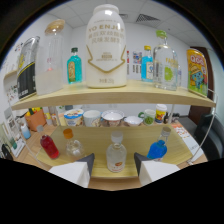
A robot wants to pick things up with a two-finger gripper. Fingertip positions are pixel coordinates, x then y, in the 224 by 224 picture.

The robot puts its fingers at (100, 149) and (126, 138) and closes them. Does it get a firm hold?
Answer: Yes

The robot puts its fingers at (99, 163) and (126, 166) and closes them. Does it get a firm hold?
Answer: No

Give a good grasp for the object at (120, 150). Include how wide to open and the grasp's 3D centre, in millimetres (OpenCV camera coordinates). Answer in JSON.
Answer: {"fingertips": [[105, 151], [128, 149]], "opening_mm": 40, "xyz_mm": [9, 64, 137]}

